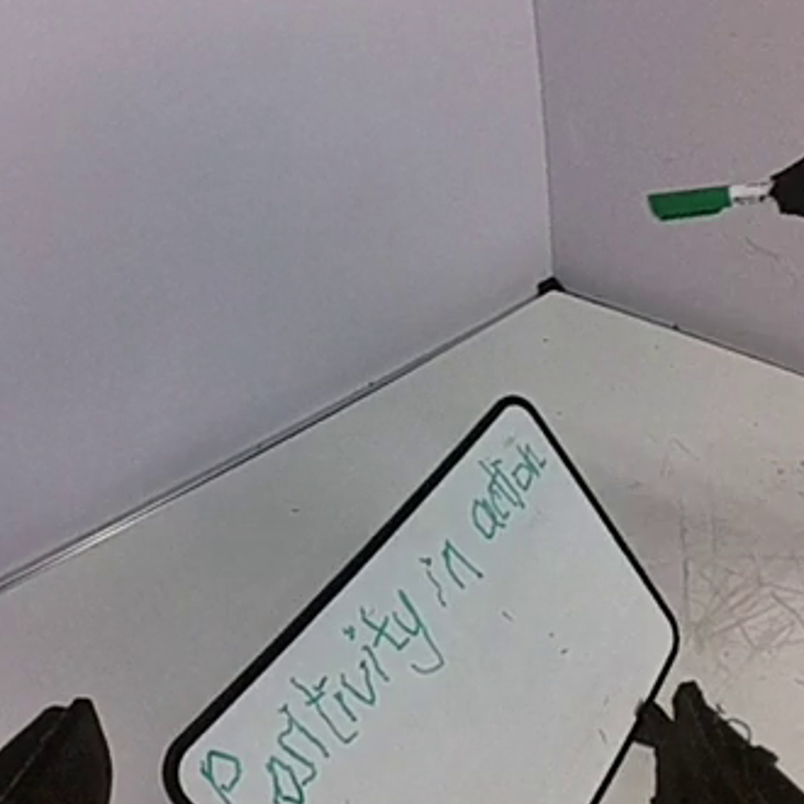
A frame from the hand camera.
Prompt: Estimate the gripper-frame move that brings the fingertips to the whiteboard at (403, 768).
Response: Right: 7 mm; down: 241 mm; forward: 160 mm.

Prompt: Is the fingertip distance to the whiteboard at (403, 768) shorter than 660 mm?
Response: Yes.

